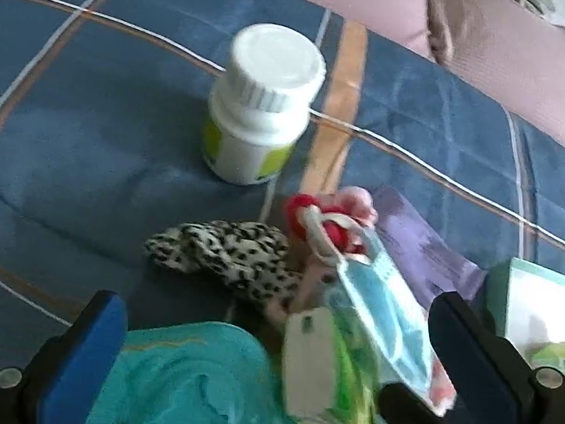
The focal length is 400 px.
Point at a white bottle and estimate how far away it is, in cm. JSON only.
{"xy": [274, 74], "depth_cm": 18.9}
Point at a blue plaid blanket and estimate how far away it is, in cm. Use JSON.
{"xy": [4, 183], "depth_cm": 21.0}
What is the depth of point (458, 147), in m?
0.336
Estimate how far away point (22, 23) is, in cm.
25.8
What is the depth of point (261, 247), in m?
0.196
